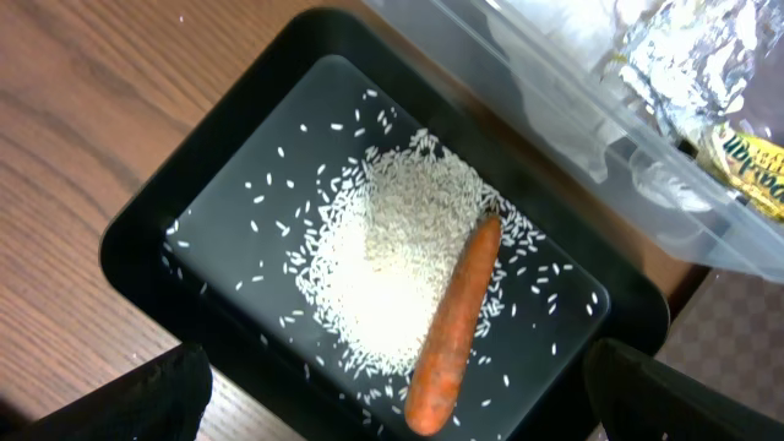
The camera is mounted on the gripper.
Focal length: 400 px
How far apart are the fingertips and the carrot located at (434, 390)?
1: 0.144 m
2: 0.103 m
-> 1
How far apart are the fingertips and the black tray located at (325, 47)?
1: 0.201 m
2: 0.143 m
-> 1
